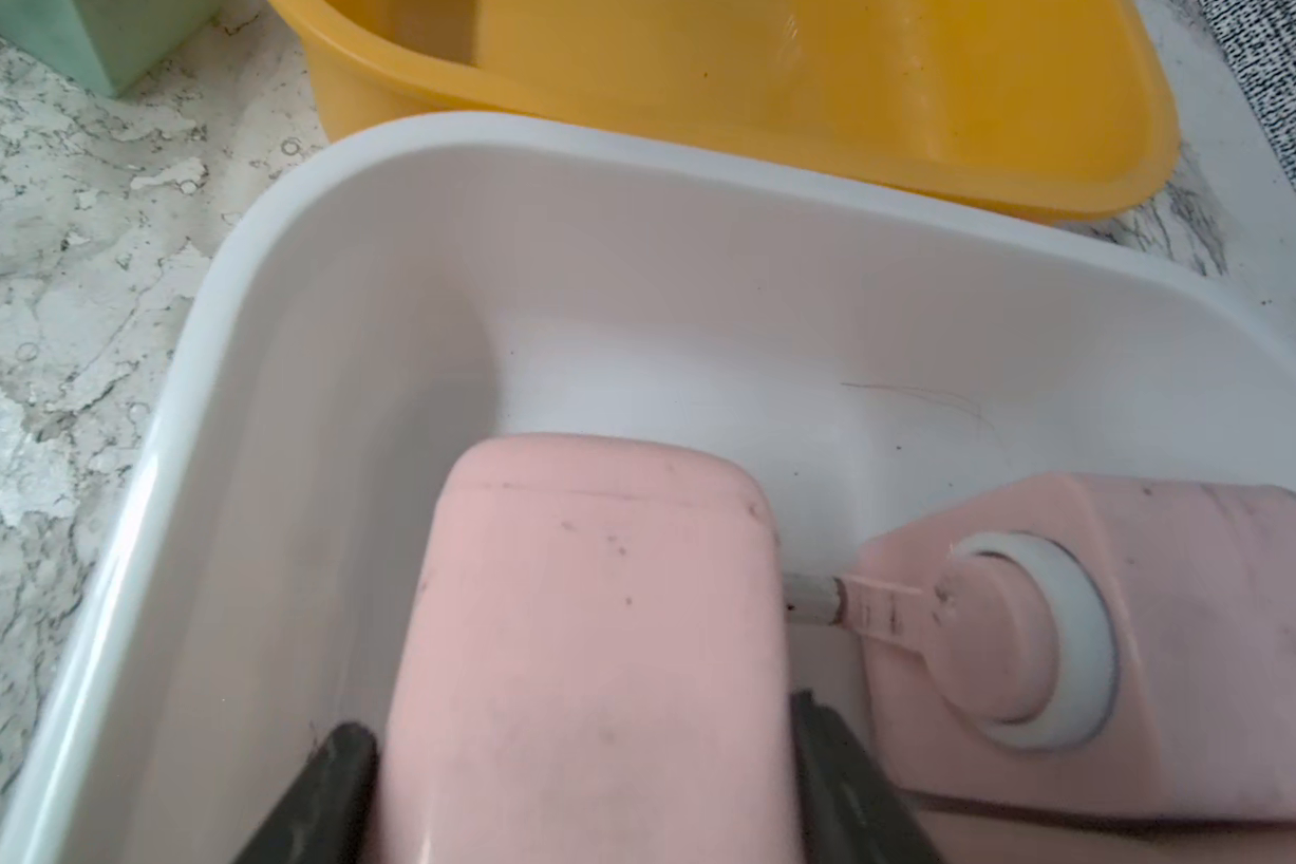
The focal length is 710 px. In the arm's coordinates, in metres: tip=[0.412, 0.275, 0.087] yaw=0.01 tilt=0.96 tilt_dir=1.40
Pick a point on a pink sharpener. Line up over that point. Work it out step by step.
Pink sharpener: pixel (587, 763)
Spot straight below the gripper: (576, 768)
Gap right in the image ≈ -0.005 m
Gap up in the image ≈ 0.001 m
Image right, in the arm's axes = (cos(yaw), sin(yaw)) = (cos(0.01), sin(0.01)) = (1.000, 0.010)
Image up, in the arm's axes = (-sin(yaw), cos(yaw)) = (-0.010, 1.000)
Move = gap right × image right + gap up × image up = -0.005 × (1.000, 0.010) + 0.001 × (-0.010, 1.000) = (-0.005, 0.001) m
Goal = tip + move = (0.412, 0.275) + (-0.005, 0.001) = (0.407, 0.276) m
Distance to move = √((-0.005)² + 0.001²) = 0.005 m
Lined up before the move (within 0.02 m)? 0.005 < 0.02, so yes
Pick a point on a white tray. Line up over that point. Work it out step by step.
White tray: pixel (488, 274)
Spot straight below the gripper: (576, 768)
Gap right in the image ≈ -0.012 m
Gap up in the image ≈ 0.099 m
Image right, in the arm's axes = (cos(yaw), sin(yaw)) = (cos(0.01), sin(0.01)) = (1.000, 0.010)
Image up, in the arm's axes = (-sin(yaw), cos(yaw)) = (-0.010, 1.000)
Move = gap right × image right + gap up × image up = -0.012 × (1.000, 0.010) + 0.099 × (-0.010, 1.000) = (-0.013, 0.099) m
Goal = tip + move = (0.412, 0.275) + (-0.013, 0.099) = (0.399, 0.374) m
Distance to move = √((-0.013)² + 0.099²) = 0.100 m
Lined up before the move (within 0.02 m)? 0.100 ≥ 0.02, so no
